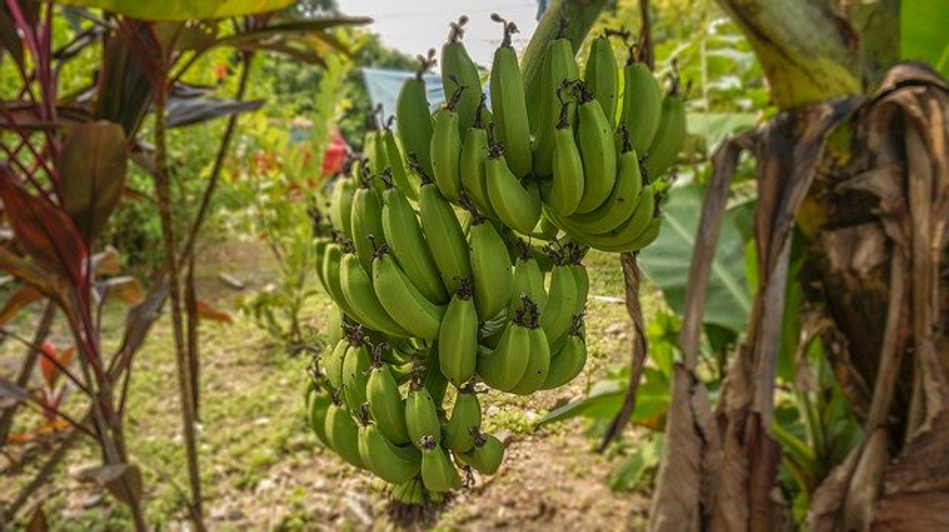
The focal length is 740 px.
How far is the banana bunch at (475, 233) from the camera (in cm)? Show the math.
Edges: (607, 33), (328, 447)
True size ≈ 30.1 cm
Size in the image = √((607 - 328)² + (447 - 33)²) = 499 px
Distance = focal length · true size / size in the image = 740 · 30.1 / 499 = 44.6 cm
